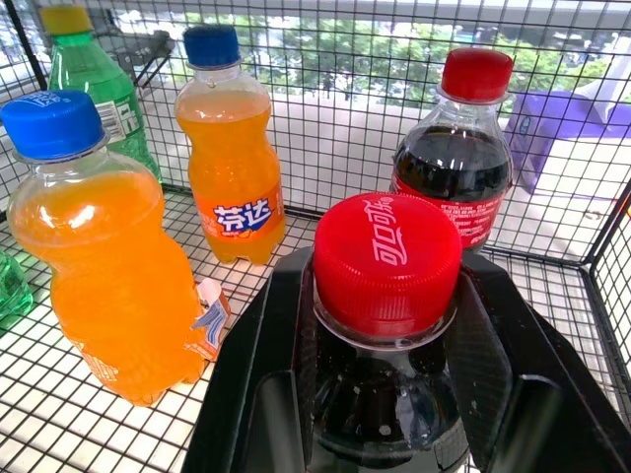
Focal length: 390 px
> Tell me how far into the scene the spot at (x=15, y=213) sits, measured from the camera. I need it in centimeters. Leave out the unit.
15.5
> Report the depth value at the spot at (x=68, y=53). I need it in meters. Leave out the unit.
0.300
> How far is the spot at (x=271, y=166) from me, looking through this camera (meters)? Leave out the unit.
0.318
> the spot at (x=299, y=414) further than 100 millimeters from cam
No
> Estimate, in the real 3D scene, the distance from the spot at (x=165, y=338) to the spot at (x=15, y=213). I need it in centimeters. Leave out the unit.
10.0
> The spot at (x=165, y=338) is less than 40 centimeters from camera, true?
Yes
